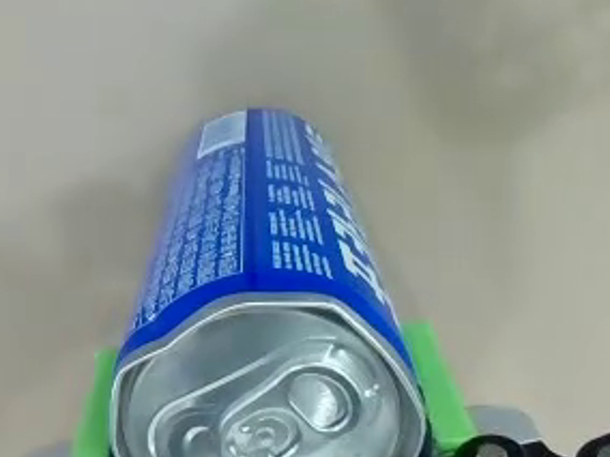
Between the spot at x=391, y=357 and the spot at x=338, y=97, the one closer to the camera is the spot at x=391, y=357.
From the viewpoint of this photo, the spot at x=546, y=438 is 29.2 centimeters away.
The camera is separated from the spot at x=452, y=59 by 24.2 centimeters.
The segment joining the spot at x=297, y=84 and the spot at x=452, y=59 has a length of 5.1 centimeters.
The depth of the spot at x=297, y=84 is 23.9 centimeters.
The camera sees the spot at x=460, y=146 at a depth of 25.3 centimeters.
